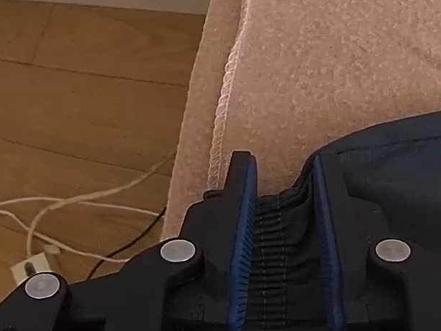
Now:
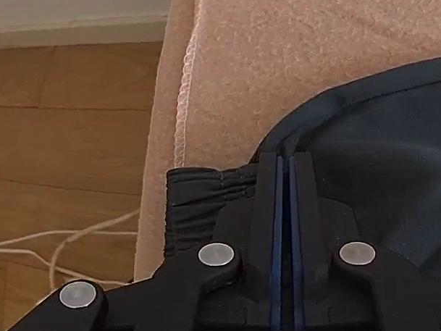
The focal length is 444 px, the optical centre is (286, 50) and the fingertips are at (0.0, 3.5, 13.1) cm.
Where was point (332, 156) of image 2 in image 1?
[378, 197]
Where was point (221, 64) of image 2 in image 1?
[265, 77]
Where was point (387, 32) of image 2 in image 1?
out of view
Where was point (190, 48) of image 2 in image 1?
[233, 55]
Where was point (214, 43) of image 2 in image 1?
[259, 53]
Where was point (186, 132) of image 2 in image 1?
[223, 149]
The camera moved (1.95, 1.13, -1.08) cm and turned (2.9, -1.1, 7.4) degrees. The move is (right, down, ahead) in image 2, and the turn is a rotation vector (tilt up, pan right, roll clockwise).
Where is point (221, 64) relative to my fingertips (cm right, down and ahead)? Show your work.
Match in image 1: (265, 77)
Lens distortion: small
Corrected for the turn = (265, 77) rotated by (-2.9, 1.1, -7.4) degrees = (279, 102)
Parallax in x = 279 − 221 = 58 px
Pixels from centre = 279 − 286 = -7 px
Depth = (focal length × move right − pixels from centre × move ahead) ÷ parallax = (444 × 1.95 − (-7) × (-1.08)) ÷ 58 = (865.8 − 7.56) ÷ 58 = 858.24 ÷ 58 = 14.8 cm
Right of the camera = (x − centre x) × depth ÷ focal length = (221 − 286) × 14.8 ÷ 444 = -2.2 cm
Down from the camera = (y − centre y) × depth ÷ focal length = (64 − 50) × 14.8 ÷ 444 = 0.5 cm
Offset = (right, down, depth) − fingertips = (-2.2, 0.5, 14.8) − (0.0, 3.5, 13.1) = (-2.2, -3.0, 1.7) cm
Between the fingers? no
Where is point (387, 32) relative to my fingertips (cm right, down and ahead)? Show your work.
Match in image 1: out of view, so can't triangulate
Depth by eye ≈ 14.5 cm
Right of the camera = (x − centre x) × depth ÷ focal length = (387 − 286) × 14.5 ÷ 444 = 3.3 cm
Down from the camera = (y − centre y) × depth ÷ focal length = (32 − 50) × 14.5 ÷ 444 = -0.6 cm
Offset = (right, down, depth) − fingertips = (3.3, -0.6, 14.5) − (0.0, 3.5, 13.1) = (3.3, -4.1, 1.4) cm
Between the fingers? no
